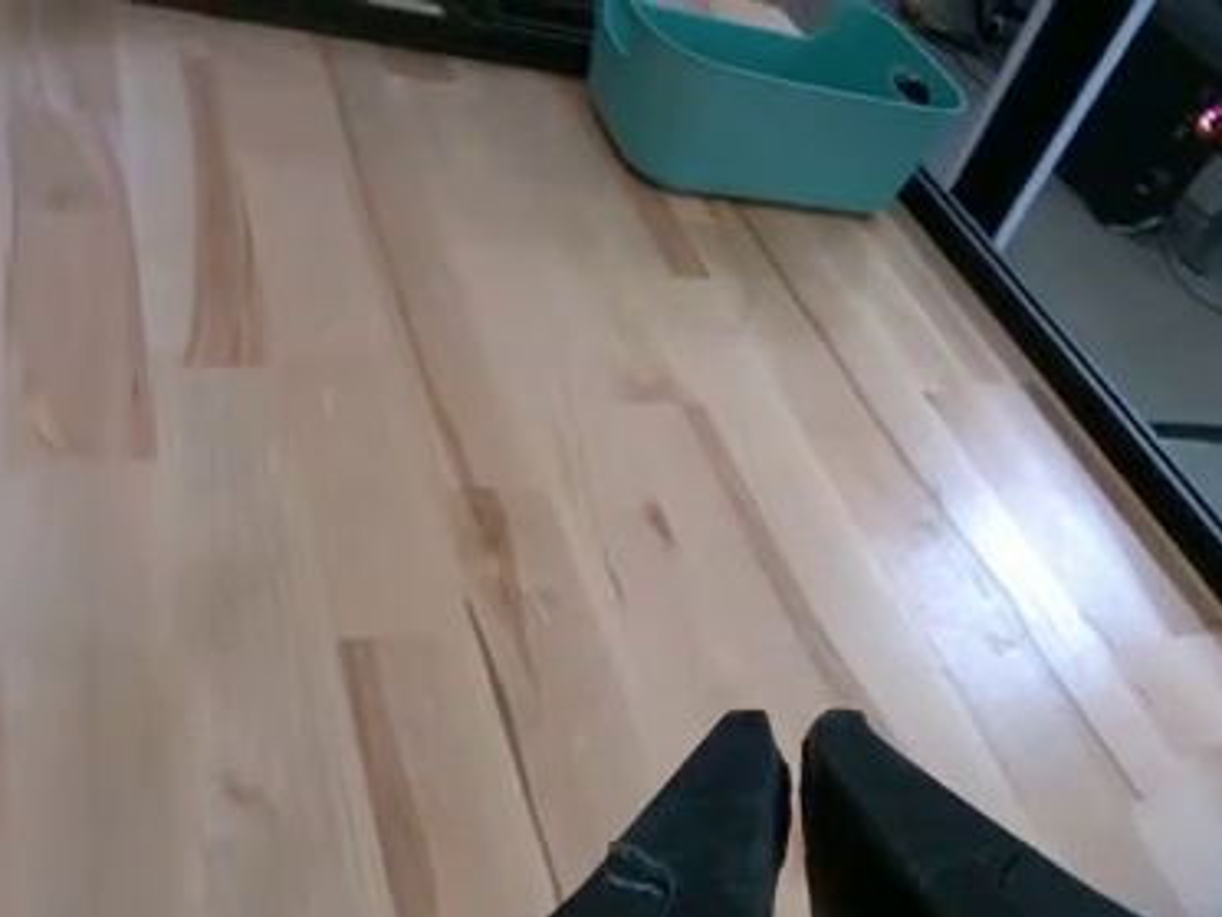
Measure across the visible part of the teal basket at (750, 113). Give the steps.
True size ≈ 21.5 cm
Edges: (596, 106), (964, 106)
Size in pixels = 964 - 596 = 368 px
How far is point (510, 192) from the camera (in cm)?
53.6
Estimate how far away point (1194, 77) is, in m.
2.945
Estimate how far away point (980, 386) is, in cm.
56.7
